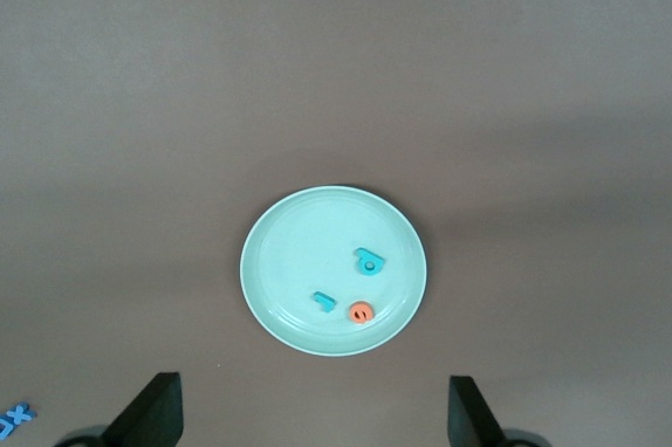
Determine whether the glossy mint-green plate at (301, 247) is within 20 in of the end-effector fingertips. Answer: yes
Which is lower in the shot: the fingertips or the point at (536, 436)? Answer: the point at (536, 436)
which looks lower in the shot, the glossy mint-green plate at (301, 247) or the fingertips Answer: the fingertips
